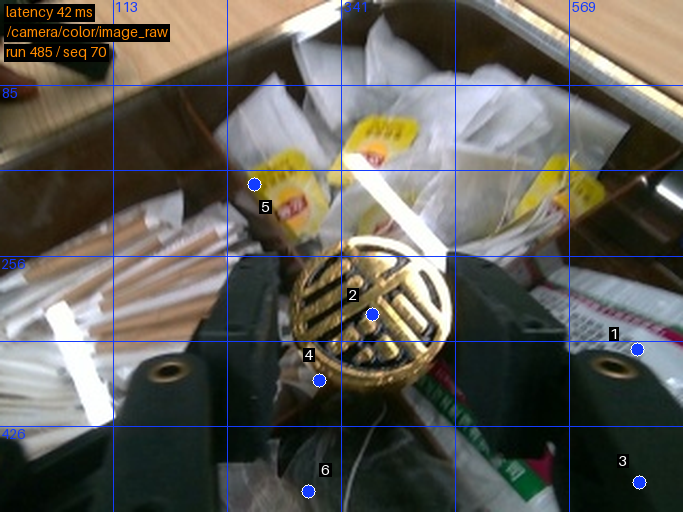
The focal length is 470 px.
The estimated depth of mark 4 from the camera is 11.6 centimeters.
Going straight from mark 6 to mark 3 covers 7.2 centimeters.
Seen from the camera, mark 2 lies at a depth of 8.8 centimeters.
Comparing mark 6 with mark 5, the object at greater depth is mark 5.
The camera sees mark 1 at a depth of 12.6 centimeters.
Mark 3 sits 4.9 centimeters from the camera.
